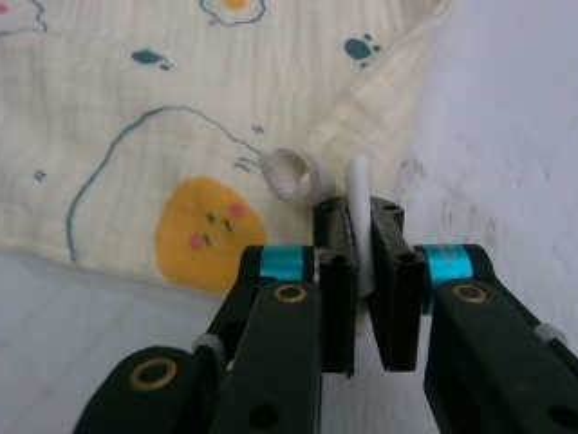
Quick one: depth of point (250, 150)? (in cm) Approximately 13.5 cm.
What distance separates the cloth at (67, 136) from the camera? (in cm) The camera is 14.1 cm from the cloth at (67, 136).
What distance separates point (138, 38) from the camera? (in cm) I'd estimate 15.8 cm.
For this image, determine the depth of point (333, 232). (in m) I'd estimate 0.090 m.
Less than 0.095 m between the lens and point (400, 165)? no
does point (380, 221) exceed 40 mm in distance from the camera yes
